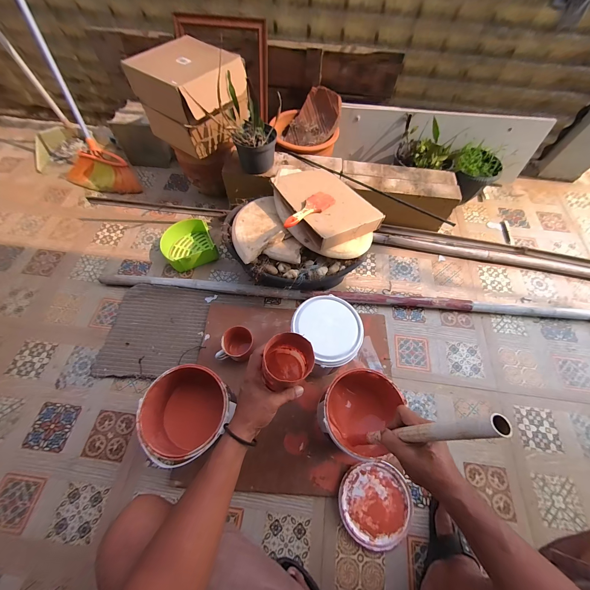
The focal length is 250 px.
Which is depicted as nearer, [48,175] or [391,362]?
[391,362]

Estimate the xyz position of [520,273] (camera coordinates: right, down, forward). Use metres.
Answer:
(0.854, -0.081, 0.940)

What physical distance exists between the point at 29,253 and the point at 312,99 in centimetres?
124.7

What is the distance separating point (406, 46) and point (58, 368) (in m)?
1.572

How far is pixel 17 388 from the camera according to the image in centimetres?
70.9

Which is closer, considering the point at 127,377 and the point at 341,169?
the point at 127,377

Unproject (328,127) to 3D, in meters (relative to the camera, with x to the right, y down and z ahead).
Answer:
(0.133, -0.667, 0.988)

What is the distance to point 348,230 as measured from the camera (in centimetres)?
70.5

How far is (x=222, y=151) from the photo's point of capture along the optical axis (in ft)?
2.949

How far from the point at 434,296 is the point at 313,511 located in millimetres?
750

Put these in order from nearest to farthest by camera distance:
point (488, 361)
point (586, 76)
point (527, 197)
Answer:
point (488, 361) < point (586, 76) < point (527, 197)

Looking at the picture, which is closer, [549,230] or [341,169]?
[341,169]

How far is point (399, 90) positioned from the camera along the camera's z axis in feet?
3.291

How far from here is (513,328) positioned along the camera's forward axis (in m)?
0.838

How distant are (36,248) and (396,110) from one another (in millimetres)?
1523

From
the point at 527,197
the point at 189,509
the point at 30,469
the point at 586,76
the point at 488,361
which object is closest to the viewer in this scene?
the point at 189,509

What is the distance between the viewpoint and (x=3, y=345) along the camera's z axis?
77.5cm

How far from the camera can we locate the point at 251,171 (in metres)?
0.866

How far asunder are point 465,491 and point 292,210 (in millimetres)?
703

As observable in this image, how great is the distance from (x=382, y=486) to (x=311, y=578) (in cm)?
24.6

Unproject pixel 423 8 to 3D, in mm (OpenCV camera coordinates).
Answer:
(417, -934, 808)

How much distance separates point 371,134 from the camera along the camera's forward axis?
1.063 meters

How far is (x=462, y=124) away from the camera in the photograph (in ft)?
3.157
